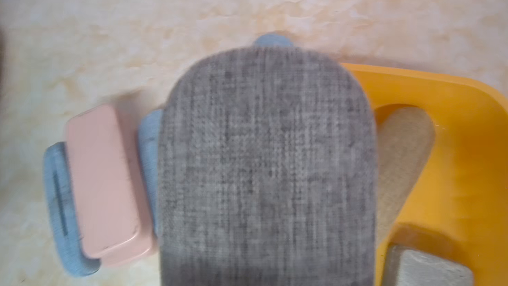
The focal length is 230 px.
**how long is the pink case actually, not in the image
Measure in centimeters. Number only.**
17.9

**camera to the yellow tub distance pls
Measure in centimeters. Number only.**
25.9

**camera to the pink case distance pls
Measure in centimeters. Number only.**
25.7

